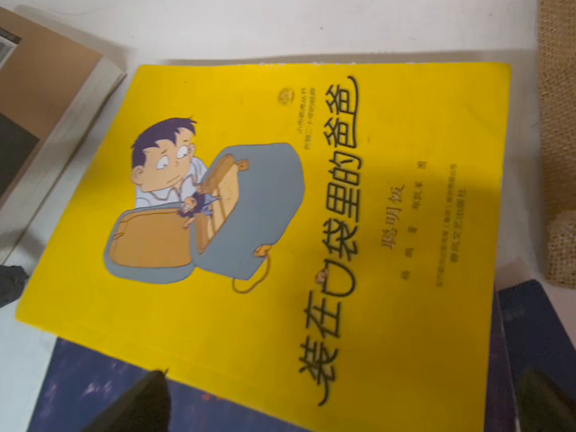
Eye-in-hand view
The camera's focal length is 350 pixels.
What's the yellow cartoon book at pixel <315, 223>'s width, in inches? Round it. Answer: Just about 6 inches.
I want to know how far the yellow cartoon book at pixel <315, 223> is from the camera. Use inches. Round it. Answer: 6 inches from the camera.
